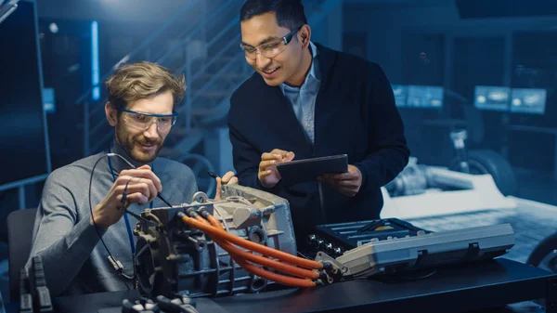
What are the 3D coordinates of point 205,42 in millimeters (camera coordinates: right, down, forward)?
(-568, -891, 4820)

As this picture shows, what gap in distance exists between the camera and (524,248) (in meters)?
5.48

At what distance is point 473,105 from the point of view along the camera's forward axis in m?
6.55

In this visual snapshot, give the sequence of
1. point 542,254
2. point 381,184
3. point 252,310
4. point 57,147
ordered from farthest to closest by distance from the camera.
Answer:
point 57,147
point 542,254
point 381,184
point 252,310

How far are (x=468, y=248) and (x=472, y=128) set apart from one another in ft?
18.2

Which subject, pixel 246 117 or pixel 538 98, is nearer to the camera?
pixel 246 117

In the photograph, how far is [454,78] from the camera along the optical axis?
6617 mm

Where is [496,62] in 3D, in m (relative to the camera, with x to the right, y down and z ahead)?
(2.24, -0.97, 6.36)

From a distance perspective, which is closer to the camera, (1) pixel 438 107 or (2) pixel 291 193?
(2) pixel 291 193

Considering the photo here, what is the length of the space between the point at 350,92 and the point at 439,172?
4.89 m

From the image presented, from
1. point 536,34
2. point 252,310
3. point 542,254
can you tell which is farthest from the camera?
point 536,34

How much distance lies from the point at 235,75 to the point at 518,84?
3.04m

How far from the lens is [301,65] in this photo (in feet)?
7.22

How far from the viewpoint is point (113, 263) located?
5.19ft

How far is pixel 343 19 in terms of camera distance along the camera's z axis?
6.12m

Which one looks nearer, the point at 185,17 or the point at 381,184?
the point at 381,184

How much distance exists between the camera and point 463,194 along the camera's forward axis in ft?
21.9

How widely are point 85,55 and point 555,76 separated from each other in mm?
4266

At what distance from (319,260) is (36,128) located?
3.12 meters

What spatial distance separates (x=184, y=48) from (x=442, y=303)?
3.75 meters

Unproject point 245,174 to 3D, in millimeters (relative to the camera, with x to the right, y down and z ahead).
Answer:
(-119, 64, 2230)

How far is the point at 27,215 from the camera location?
75.6 inches

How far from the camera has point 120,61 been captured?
4.43m
